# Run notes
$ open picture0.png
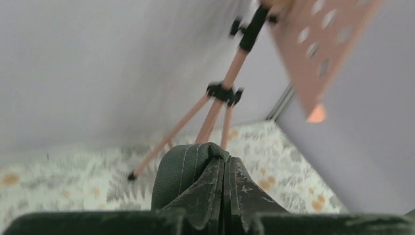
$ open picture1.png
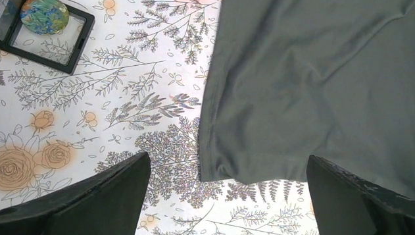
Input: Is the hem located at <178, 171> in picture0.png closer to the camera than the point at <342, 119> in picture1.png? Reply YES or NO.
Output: YES
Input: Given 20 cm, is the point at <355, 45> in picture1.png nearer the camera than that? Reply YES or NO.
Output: NO
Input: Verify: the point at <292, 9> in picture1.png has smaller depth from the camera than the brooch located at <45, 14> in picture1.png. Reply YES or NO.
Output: NO
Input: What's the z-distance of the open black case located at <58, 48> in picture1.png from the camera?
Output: 31.9 cm
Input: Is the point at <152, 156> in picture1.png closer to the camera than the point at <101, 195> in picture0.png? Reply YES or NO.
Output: YES
